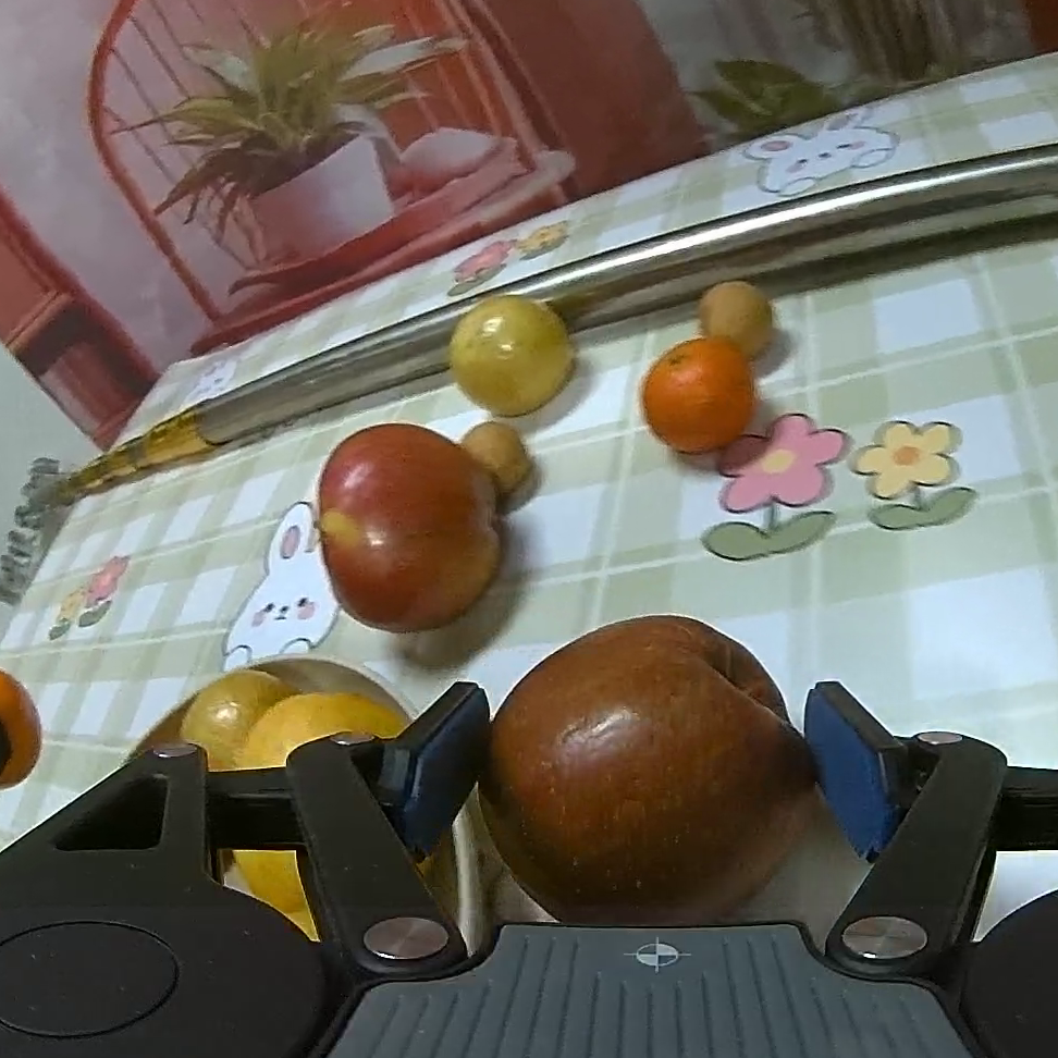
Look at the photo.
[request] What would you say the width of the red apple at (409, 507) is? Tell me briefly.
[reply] 5.7 centimeters wide.
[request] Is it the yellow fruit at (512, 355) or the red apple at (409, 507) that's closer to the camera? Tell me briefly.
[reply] The red apple is closer.
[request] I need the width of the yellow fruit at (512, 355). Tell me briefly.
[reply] Around 4.8 centimeters across.
